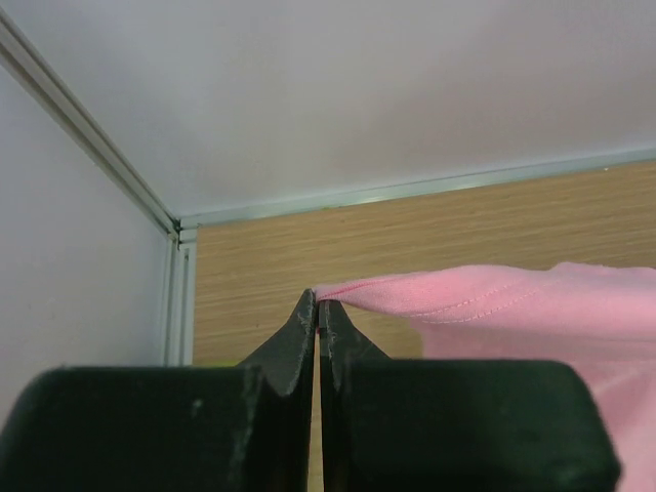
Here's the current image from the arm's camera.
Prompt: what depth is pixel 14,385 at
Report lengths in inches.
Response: Estimated at 15.8 inches.

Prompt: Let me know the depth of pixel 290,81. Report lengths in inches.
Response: Depth: 21.2 inches.

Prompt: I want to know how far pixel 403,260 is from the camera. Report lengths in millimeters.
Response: Estimated at 690 millimeters.

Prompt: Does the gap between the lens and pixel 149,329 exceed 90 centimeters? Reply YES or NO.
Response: NO.

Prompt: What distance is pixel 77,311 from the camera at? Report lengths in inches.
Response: Looks like 20.0 inches.

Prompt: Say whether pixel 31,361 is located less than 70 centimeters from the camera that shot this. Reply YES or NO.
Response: YES.

